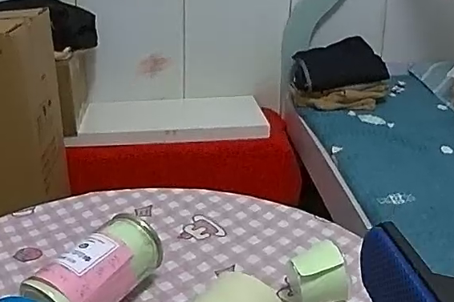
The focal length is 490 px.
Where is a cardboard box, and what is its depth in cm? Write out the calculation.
Pixel: (73, 72)
Opposite edges: (71, 50), (71, 135)
Size in the image = 135 - 50 = 85 px
True size ≈ 27.6 cm
Distance = focal length × true size / size in the image = 490 × 27.6 / 85 = 159.1 cm
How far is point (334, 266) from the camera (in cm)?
39.7
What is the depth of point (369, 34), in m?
1.82
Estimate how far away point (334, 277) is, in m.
0.40
